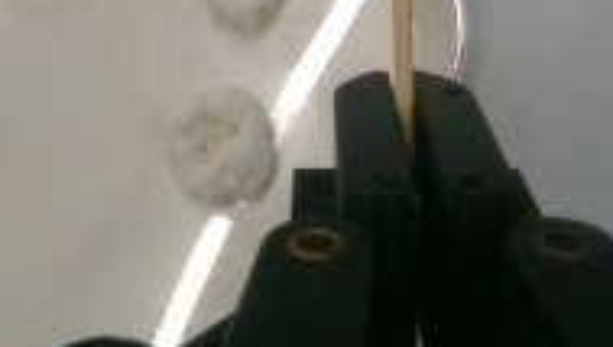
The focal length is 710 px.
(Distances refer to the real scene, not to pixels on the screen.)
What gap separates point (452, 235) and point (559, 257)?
12 mm

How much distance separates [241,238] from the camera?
156 mm

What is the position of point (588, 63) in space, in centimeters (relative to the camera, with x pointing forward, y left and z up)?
(15.5, -6.4, 2.5)

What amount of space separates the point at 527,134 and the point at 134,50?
9.2 cm

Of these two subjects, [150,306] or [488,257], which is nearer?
[488,257]

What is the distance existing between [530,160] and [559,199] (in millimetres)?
10

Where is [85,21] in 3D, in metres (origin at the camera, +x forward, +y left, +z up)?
(0.167, 0.053, 0.037)

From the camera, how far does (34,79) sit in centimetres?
16.6

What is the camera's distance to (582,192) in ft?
0.50

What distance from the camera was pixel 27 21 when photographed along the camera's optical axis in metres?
0.17

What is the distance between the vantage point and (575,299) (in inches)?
2.51

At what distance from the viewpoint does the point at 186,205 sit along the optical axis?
0.519 feet

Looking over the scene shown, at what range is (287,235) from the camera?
0.07 meters

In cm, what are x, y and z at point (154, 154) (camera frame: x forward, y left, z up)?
(16.0, 3.4, 0.5)

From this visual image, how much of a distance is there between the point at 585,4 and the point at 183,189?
99 mm

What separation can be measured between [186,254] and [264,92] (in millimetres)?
39

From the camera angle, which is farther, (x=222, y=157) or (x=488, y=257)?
(x=222, y=157)

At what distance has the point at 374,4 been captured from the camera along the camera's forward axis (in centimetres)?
15.9

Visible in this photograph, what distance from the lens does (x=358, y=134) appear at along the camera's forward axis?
0.09m

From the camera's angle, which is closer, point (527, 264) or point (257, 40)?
point (527, 264)
